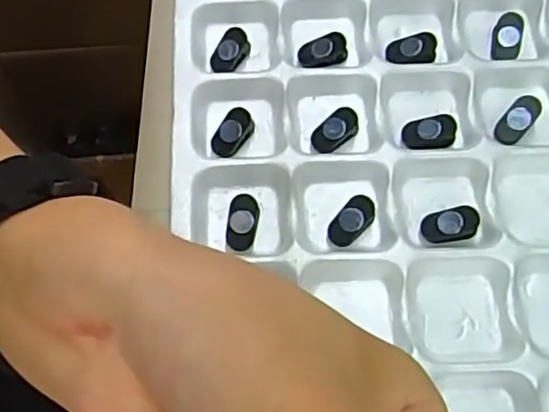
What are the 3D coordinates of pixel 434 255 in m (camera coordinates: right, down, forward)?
(0.064, 0.020, 0.258)

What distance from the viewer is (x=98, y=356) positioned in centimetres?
14.1

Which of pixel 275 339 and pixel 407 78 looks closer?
pixel 275 339

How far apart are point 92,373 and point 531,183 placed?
0.213 metres

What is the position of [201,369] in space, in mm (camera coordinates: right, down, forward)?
(-14, 32, 123)

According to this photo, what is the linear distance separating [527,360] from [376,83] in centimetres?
13.2

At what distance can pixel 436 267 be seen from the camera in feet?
0.853

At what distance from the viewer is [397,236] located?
26.1 cm

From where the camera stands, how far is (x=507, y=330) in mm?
251

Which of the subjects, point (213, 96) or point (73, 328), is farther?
point (213, 96)

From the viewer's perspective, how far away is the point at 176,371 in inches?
4.93

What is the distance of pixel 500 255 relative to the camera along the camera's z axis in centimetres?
25.7

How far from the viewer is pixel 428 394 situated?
5.72 inches

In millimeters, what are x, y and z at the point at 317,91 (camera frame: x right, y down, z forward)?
(20, -53, 296)

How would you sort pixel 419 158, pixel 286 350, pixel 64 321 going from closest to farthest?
pixel 286 350, pixel 64 321, pixel 419 158

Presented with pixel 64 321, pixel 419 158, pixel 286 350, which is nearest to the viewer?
pixel 286 350

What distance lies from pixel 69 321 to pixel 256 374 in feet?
0.164

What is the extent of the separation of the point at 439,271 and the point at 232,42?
14.0 cm

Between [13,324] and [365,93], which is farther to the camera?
[365,93]

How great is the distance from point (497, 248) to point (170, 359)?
171 millimetres

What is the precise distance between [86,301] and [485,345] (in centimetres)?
17.2

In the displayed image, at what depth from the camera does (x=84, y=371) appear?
0.468 feet

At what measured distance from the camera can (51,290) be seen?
0.149 metres
